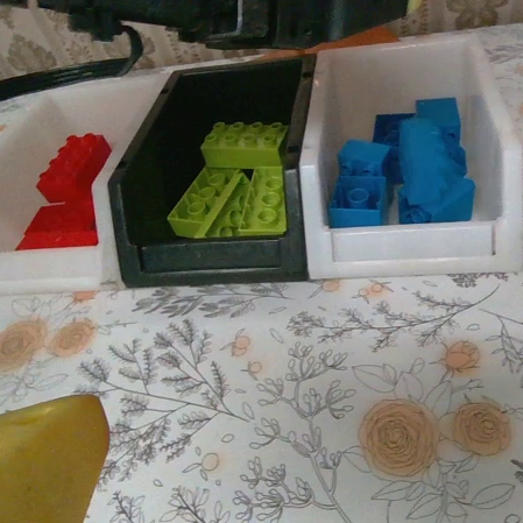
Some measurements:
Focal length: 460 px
Prompt: Knock the lime green brick at 239,145 into the blue lego at 359,202: which way does the blue lego at 359,202 go on camera, right or left?
Response: right

Prompt: Which is horizontally closer to the image's left edge, the blue lego at 359,202 or the lime green brick at 239,145?
Response: the lime green brick

Prompt: If the image were cropped to keep only x < width / 2, would the white container at 361,83 be cut out?
Response: yes

